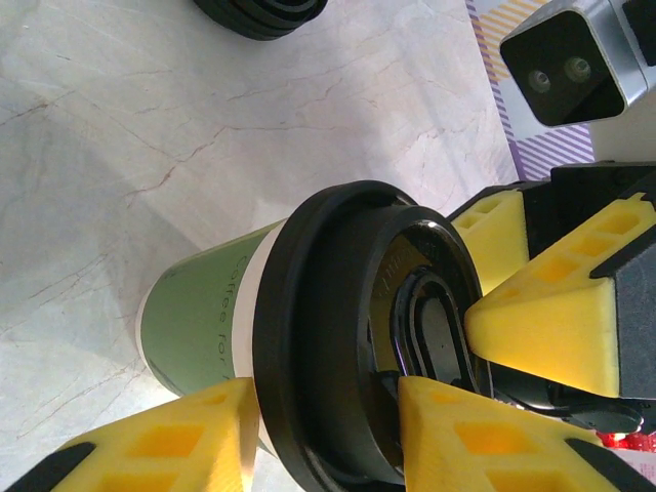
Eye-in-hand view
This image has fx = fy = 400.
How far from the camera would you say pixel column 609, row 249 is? Maybe 10.8 cm.
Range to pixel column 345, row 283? 8.7 cm.
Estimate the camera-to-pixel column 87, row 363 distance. I'd estimate 15.8 cm.
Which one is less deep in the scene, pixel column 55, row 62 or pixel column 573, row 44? Should be pixel column 573, row 44.
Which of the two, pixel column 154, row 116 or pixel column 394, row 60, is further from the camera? I'd go with pixel column 394, row 60.
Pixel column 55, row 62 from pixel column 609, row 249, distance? Best guess: 20.8 cm.
